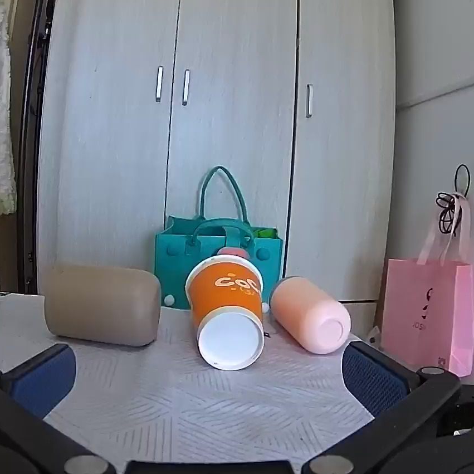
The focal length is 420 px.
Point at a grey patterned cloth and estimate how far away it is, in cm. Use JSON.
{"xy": [147, 404], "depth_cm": 29.3}
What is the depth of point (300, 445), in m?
0.254
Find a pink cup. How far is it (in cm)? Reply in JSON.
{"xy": [318, 321], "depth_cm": 39.7}
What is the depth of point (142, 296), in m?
0.376
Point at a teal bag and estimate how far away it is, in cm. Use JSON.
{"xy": [185, 243], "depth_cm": 91.8}
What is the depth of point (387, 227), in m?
1.222
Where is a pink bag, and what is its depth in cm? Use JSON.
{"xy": [429, 296], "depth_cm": 88.9}
